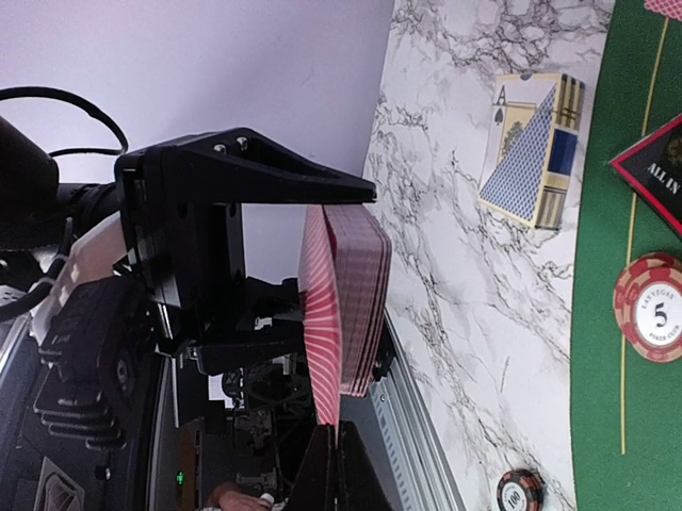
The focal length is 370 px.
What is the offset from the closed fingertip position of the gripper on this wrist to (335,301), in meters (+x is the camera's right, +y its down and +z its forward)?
(0.000, -0.037, 0.016)

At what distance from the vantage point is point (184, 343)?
0.174m

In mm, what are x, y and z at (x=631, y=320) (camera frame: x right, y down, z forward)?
(132, 30, 123)

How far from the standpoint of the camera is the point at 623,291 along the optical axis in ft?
0.429

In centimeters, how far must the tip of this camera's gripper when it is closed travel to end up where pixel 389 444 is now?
39.3

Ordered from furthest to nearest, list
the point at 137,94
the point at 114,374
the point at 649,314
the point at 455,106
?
the point at 137,94 > the point at 455,106 > the point at 649,314 > the point at 114,374

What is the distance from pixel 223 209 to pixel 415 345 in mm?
281

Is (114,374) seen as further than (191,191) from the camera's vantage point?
No

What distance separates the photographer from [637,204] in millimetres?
132

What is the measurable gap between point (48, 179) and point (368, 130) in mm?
513

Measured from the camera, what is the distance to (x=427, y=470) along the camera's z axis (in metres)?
0.322

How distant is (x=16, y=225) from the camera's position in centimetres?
12.9

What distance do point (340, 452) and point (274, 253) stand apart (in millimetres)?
660

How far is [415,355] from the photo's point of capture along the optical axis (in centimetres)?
37.6

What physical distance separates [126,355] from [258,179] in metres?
0.075

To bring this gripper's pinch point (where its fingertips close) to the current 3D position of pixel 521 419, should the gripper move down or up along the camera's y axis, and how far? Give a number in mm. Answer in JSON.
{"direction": "down", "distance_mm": 60}

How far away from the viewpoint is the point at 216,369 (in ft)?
0.531

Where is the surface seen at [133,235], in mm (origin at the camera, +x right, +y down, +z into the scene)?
(-83, -7, 138)

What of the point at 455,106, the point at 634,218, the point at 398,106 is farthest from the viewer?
the point at 398,106

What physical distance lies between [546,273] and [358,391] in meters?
0.146

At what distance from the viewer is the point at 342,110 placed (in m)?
0.559

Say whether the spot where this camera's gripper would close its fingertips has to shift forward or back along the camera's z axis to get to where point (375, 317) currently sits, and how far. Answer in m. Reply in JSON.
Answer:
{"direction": "forward", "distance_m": 0.020}

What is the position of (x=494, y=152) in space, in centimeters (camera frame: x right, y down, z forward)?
(10.7, -6.6, 22.1)

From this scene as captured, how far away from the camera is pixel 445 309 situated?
320mm

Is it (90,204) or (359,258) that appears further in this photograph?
(90,204)

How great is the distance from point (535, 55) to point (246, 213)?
555 millimetres

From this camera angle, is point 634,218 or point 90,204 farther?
point 90,204
